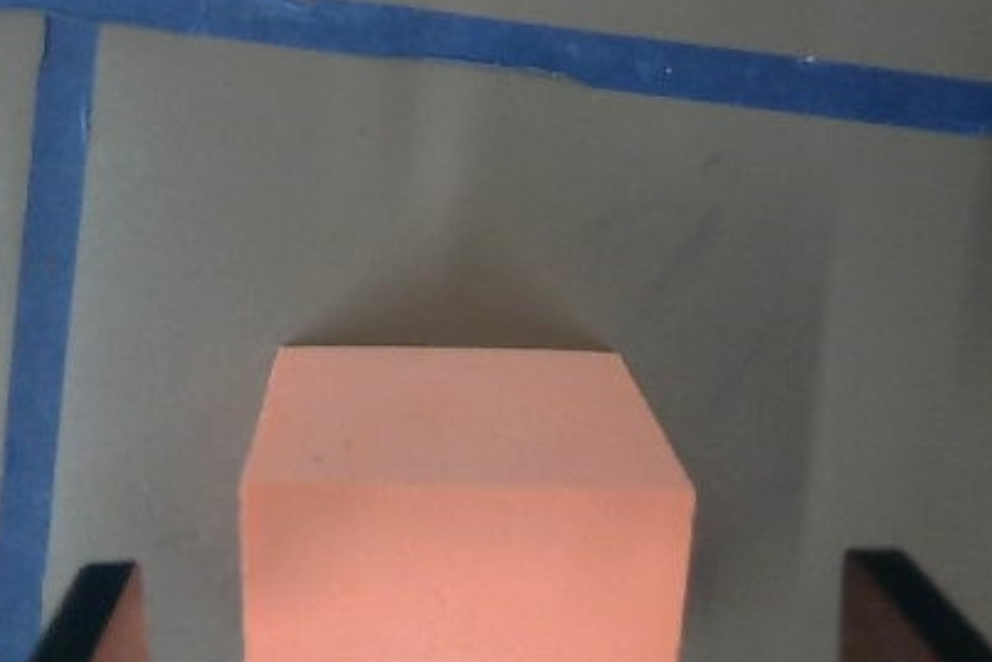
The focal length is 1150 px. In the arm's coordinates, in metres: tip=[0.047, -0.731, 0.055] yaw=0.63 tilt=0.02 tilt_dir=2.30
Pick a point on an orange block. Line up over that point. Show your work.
Orange block: pixel (470, 517)
Spot straight below the gripper: (485, 582)
Error right in the image ≈ -0.003 m
Error up in the image ≈ 0.012 m
Image right, in the arm's axes = (cos(yaw), sin(yaw)) = (cos(0.63), sin(0.63)) = (0.808, 0.589)
Image up, in the arm's axes = (-sin(yaw), cos(yaw)) = (-0.589, 0.808)
Move = error right · image right + error up · image up = -0.003 · (0.808, 0.589) + 0.012 · (-0.589, 0.808) = (-0.009, 0.008) m
Target = tip + move = (0.047, -0.731) + (-0.009, 0.008) = (0.038, -0.723) m
Length of the move = √((-0.009)² + 0.008²) = 0.012 m
Lined up already (within 0.02 m)? 0.012 < 0.02, so yes
